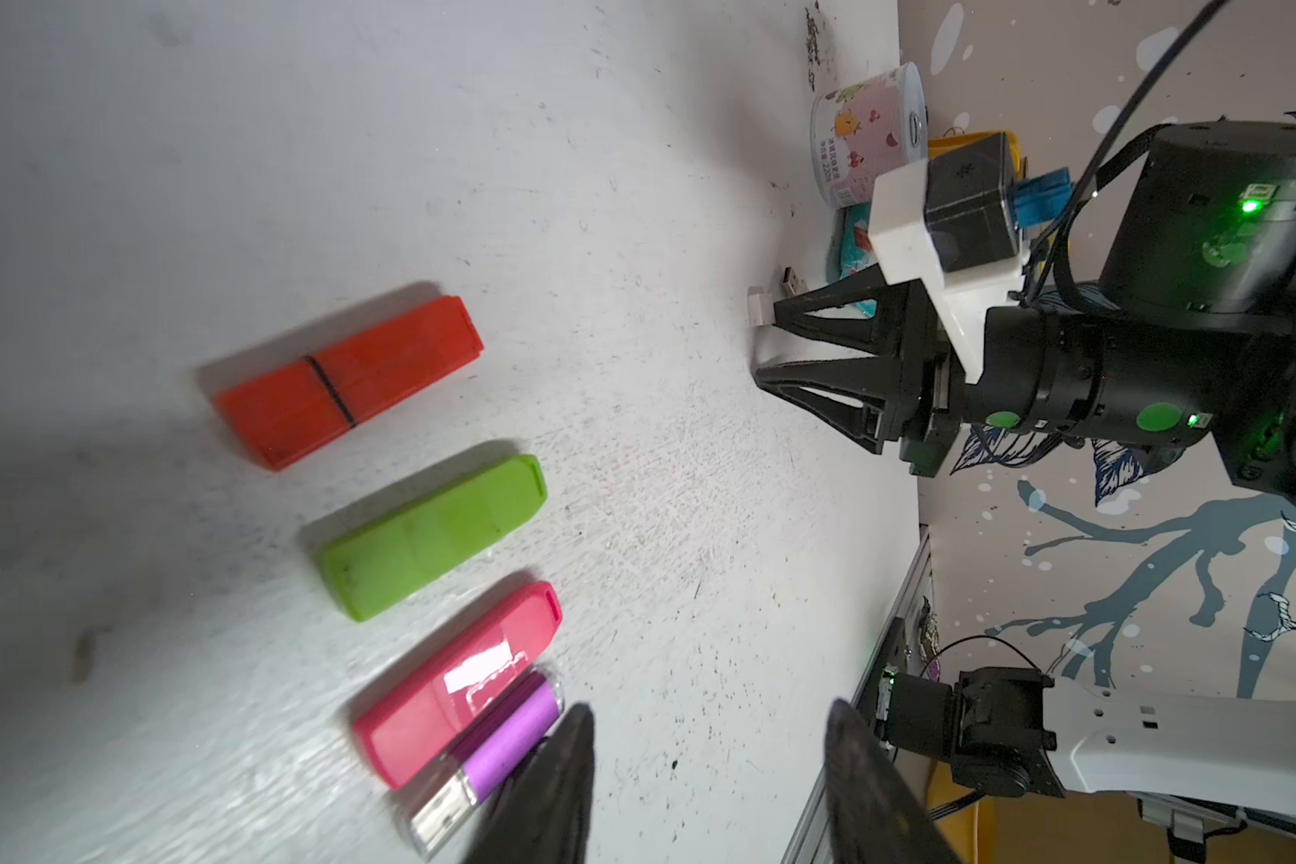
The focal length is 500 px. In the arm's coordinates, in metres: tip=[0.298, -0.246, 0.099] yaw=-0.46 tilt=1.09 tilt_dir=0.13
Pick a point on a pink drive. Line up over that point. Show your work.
Pink drive: at (459, 683)
Spot straight below the gripper: (470, 647)
Gap right in the picture ~ -0.003 m
Gap up in the picture ~ -0.008 m
Picture right, in the arm's axes = (cos(yaw), sin(yaw)) = (cos(-0.46), sin(-0.46)) = (0.896, -0.444)
Picture up, in the arm's axes = (-sin(yaw), cos(yaw)) = (0.444, 0.896)
Move = gap right * picture right + gap up * picture up = -0.003 * (0.896, -0.444) + (-0.008) * (0.444, 0.896) = (-0.006, -0.006) m
Goal = tip + move = (0.298, -0.246) + (-0.006, -0.006) = (0.292, -0.252) m
Length of the move = sqrt((-0.006)**2 + (-0.006)**2) = 0.008 m
Lined up to begin with (within 0.02 m)? 0.008 < 0.02, so yes
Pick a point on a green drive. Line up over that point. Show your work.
Green drive: at (433, 536)
Spot straight below the gripper: (470, 647)
Gap right in the picture ~ -0.011 m
Gap up in the picture ~ 0.029 m
Picture right, in the arm's axes = (cos(yaw), sin(yaw)) = (cos(-0.46), sin(-0.46)) = (0.896, -0.444)
Picture up, in the arm's axes = (-sin(yaw), cos(yaw)) = (0.444, 0.896)
Move = gap right * picture right + gap up * picture up = -0.011 * (0.896, -0.444) + 0.029 * (0.444, 0.896) = (0.003, 0.031) m
Goal = tip + move = (0.298, -0.246) + (0.003, 0.031) = (0.301, -0.215) m
Length of the move = sqrt(0.003**2 + 0.031**2) = 0.031 m
Lined up to begin with (within 0.02 m)? 0.031 >= 0.02, so no
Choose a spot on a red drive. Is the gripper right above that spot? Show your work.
Red drive: at (348, 383)
Spot straight below the gripper: (470, 647)
Gap right in the picture ~ -0.032 m
Gap up in the picture ~ 0.062 m
Picture right, in the arm's axes = (cos(yaw), sin(yaw)) = (cos(-0.46), sin(-0.46)) = (0.896, -0.444)
Picture up, in the arm's axes = (-sin(yaw), cos(yaw)) = (0.444, 0.896)
Move = gap right * picture right + gap up * picture up = -0.032 * (0.896, -0.444) + 0.062 * (0.444, 0.896) = (-0.001, 0.070) m
Goal = tip + move = (0.298, -0.246) + (-0.001, 0.070) = (0.297, -0.176) m
Length of the move = sqrt((-0.001)**2 + 0.070**2) = 0.070 m
Lined up (within 0.02 m)? 0.070 >= 0.02, so no
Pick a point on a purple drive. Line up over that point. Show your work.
Purple drive: at (498, 744)
Spot straight below the gripper: (470, 647)
Gap right in the picture ~ 0.010 m
Gap up in the picture ~ -0.029 m
Picture right, in the arm's axes = (cos(yaw), sin(yaw)) = (cos(-0.46), sin(-0.46)) = (0.896, -0.444)
Picture up, in the arm's axes = (-sin(yaw), cos(yaw)) = (0.444, 0.896)
Move = gap right * picture right + gap up * picture up = 0.010 * (0.896, -0.444) + (-0.029) * (0.444, 0.896) = (-0.004, -0.030) m
Goal = tip + move = (0.298, -0.246) + (-0.004, -0.030) = (0.294, -0.276) m
Length of the move = sqrt((-0.004)**2 + (-0.030)**2) = 0.030 m
Lined up to begin with (within 0.02 m)? 0.030 >= 0.02, so no
